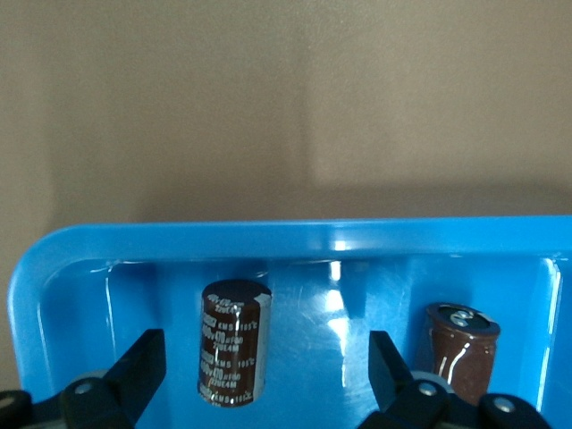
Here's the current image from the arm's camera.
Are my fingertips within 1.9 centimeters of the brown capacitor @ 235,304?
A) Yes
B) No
B) No
